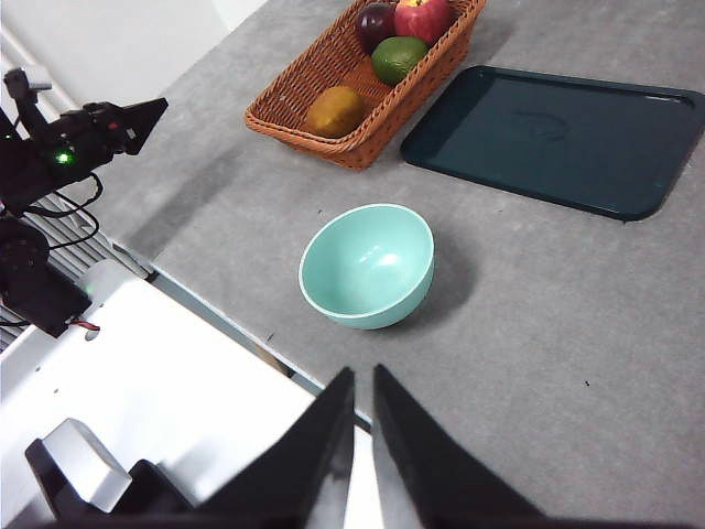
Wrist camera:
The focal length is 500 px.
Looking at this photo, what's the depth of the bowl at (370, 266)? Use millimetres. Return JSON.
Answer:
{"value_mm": 462}
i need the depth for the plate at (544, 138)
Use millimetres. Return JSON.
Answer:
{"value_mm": 499}
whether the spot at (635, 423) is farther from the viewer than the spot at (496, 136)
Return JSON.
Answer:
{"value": false}
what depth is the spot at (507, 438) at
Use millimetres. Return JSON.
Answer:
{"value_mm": 348}
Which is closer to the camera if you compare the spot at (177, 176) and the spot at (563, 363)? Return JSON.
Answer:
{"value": "spot at (563, 363)"}
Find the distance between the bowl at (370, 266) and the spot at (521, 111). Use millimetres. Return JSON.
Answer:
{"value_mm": 242}
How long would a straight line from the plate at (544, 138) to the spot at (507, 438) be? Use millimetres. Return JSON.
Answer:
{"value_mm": 301}
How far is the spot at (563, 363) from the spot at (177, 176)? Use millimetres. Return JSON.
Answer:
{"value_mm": 549}
